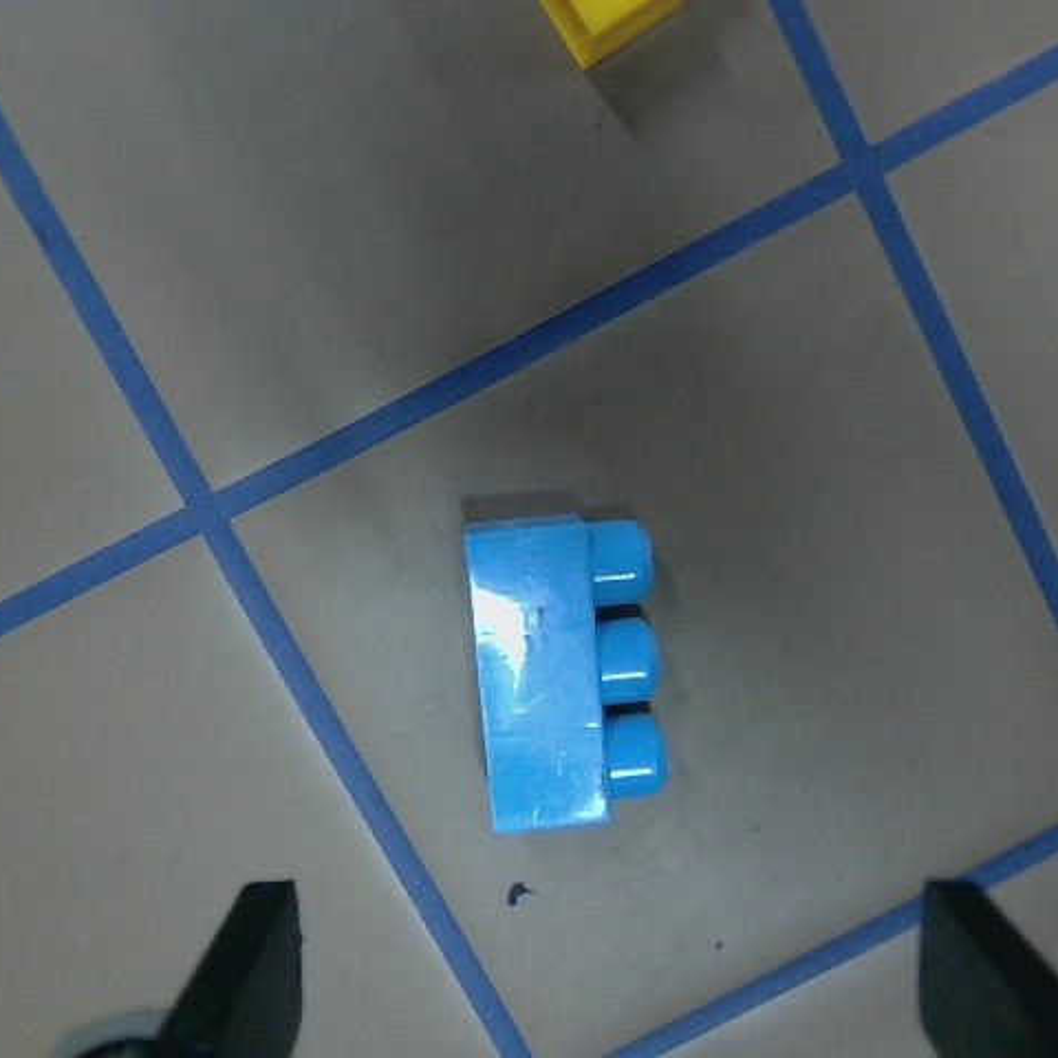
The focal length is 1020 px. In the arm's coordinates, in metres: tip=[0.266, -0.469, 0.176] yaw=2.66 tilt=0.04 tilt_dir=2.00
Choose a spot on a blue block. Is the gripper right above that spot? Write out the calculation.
Blue block: pixel (554, 662)
Going straight down, the gripper lands at: (563, 657)
Error right in the image: about -0.003 m
Error up in the image: about -0.001 m
Image right, in the arm's axes = (cos(yaw), sin(yaw)) = (cos(2.66), sin(2.66)) = (-0.886, 0.463)
Image up, in the arm's axes = (-sin(yaw), cos(yaw)) = (-0.463, -0.886)
Move = error right * image right + error up * image up = -0.003 * (-0.886, 0.463) + (-0.001) * (-0.463, -0.886) = (0.003, -0.001) m
New position = tip + move = (0.266, -0.469) + (0.003, -0.001) = (0.269, -0.470) m
Distance to move = sqrt(0.003^2 + (-0.001)^2) = 0.003 m
Lined up (within 0.02 m)? 0.003 < 0.02, so yes
